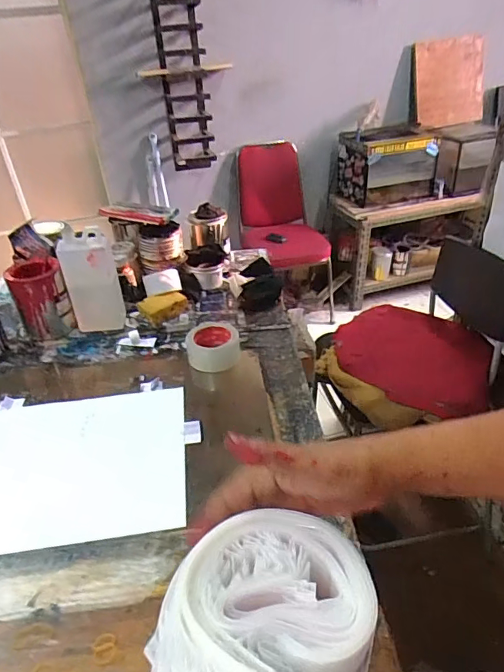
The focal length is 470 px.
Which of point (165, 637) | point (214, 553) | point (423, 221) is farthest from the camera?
point (423, 221)

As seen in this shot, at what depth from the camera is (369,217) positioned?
2.50 metres

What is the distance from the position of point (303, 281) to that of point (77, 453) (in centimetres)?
214.3

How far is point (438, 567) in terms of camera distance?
1356 millimetres

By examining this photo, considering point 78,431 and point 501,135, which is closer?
point 78,431

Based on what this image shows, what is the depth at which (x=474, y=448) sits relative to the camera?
1.144 feet

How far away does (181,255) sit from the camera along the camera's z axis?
117.7 cm

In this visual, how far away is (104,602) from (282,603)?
0.36 metres

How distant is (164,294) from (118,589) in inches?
25.98

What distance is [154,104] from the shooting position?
2263 millimetres

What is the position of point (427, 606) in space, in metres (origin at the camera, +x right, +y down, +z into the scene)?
(0.498, 0.767, 1.315)

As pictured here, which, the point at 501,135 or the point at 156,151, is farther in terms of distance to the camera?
the point at 156,151

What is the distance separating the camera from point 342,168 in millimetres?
2580

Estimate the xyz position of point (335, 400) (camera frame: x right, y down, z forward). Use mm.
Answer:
(215, 165, 1200)

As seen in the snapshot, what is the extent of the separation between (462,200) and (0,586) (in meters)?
2.68

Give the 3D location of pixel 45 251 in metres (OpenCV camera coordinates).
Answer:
(-0.486, -0.200, 1.120)

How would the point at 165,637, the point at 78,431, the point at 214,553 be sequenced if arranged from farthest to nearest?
the point at 78,431 > the point at 214,553 > the point at 165,637

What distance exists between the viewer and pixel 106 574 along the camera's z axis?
23.24 inches

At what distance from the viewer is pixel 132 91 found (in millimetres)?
2209

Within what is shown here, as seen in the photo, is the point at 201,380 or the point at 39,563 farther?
the point at 201,380

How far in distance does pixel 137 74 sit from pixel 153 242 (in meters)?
1.44

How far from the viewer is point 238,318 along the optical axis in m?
1.08

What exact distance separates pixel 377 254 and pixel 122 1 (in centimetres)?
169.1
